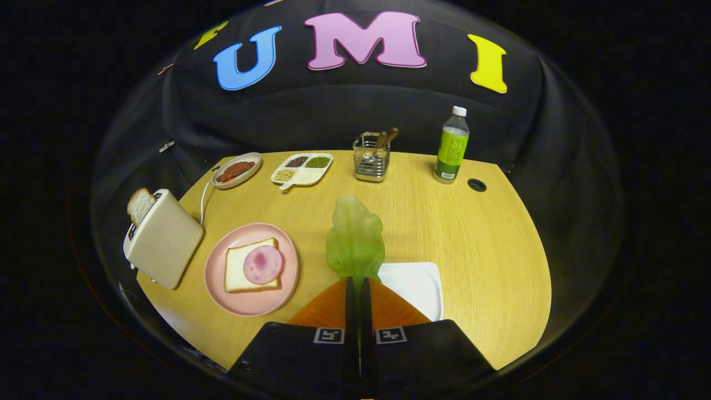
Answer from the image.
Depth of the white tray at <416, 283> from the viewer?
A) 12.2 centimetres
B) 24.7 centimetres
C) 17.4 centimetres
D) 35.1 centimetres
B)
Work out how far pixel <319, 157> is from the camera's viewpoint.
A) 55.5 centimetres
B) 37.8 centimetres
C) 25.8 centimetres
A)
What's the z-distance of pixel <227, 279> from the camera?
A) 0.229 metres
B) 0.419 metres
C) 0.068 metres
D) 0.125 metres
A)
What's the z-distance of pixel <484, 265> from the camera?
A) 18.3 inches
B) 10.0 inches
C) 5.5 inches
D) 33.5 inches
B)
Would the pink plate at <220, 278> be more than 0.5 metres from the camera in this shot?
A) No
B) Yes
A)
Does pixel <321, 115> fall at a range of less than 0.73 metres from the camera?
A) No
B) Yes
B)
